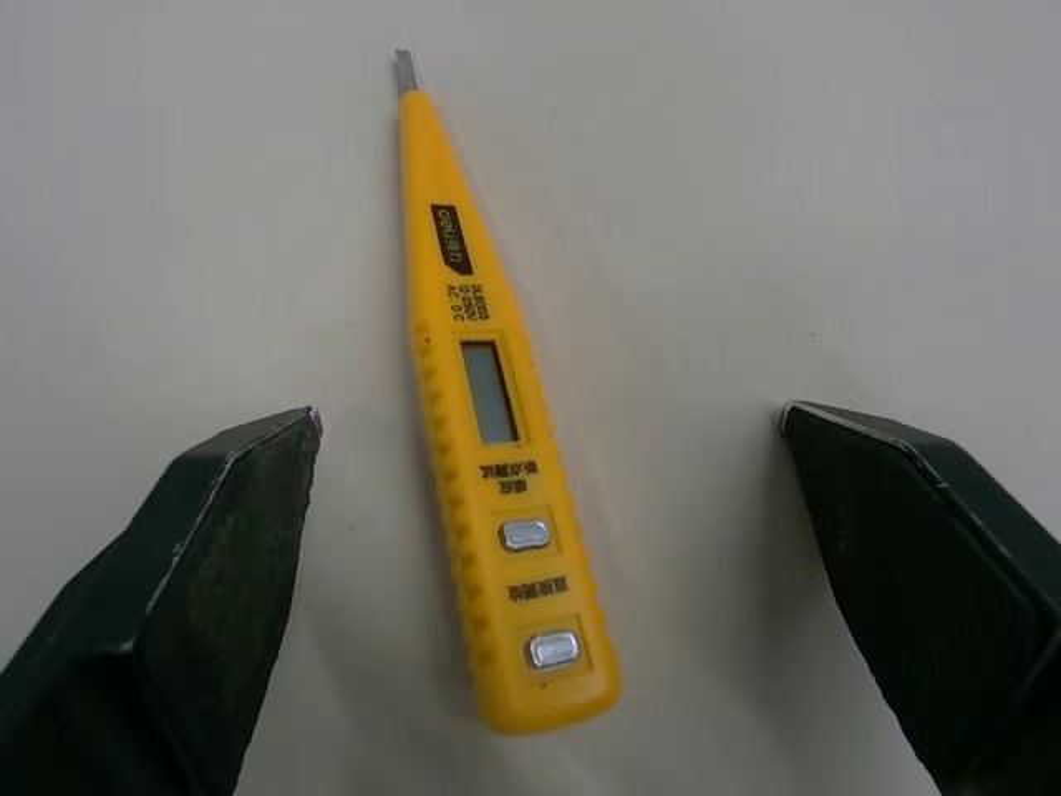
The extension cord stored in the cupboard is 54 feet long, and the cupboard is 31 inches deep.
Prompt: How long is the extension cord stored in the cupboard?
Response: The extension cord is 54 feet long.

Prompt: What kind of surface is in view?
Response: It is a plain, pale grey or off-white surface with a few tiny dark specks.

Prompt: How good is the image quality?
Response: The picture is a little soft and dim, but the main object is still clear.

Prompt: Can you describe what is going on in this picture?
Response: A yellow voltage tester pen with a metal tip, a small display and two silver buttons lies on a plain pale surface. Two dark gripper fingers reach in from the lower left and lower right, one on each side of it. The gripper isn't touching the tester.

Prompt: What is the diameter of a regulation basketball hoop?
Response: 18 inches, or about 46 cm

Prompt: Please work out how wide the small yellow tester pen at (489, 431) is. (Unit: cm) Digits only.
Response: 1.7

